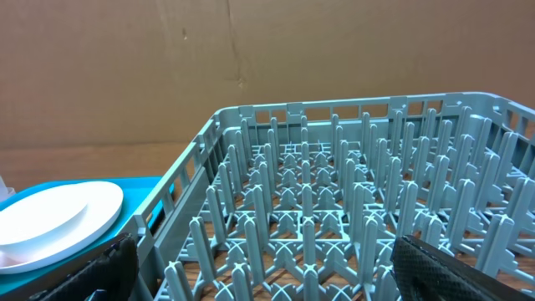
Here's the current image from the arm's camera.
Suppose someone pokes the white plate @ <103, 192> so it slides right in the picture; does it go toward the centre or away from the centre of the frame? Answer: toward the centre
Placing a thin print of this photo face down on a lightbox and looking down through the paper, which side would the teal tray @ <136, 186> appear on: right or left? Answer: right
